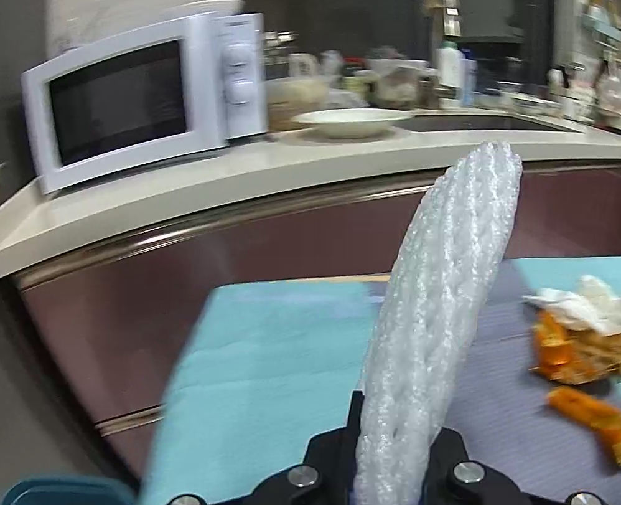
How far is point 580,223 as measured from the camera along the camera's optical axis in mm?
836

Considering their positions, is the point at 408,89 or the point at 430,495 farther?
the point at 408,89

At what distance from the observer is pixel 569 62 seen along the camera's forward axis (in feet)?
4.296

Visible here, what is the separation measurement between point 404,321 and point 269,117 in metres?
0.837

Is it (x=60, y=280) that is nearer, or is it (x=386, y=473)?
(x=386, y=473)

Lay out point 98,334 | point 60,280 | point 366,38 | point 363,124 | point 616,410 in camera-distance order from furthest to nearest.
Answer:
point 366,38 > point 363,124 > point 98,334 > point 60,280 > point 616,410

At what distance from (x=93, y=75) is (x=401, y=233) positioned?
2.062 ft

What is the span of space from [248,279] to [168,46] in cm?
41.9

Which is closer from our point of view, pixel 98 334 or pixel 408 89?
pixel 98 334

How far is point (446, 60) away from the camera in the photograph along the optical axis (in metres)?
1.057

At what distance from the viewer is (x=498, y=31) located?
1332 millimetres

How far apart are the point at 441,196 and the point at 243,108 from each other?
2.168 ft

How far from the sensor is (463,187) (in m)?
0.102

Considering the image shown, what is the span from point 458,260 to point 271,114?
2.725 ft

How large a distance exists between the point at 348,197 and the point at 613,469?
1.659 feet

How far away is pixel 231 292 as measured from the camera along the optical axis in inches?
15.78

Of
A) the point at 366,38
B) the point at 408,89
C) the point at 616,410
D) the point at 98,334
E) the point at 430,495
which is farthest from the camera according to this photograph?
the point at 366,38

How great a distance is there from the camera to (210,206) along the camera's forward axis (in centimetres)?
52.4

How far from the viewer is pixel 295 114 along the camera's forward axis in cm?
81.6

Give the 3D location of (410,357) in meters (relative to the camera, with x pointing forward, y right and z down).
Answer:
(0.077, 0.021, 0.022)

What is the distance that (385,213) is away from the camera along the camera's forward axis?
626mm

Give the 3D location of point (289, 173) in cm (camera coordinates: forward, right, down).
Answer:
(54.5, -3.2, -11.3)

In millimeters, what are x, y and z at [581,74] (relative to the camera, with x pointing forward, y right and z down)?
(1254, 1133, -852)
